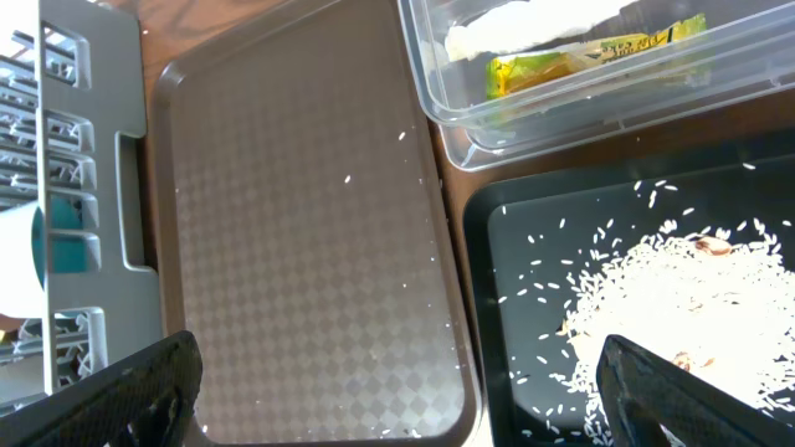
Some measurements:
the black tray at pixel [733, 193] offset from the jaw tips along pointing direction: 156 mm
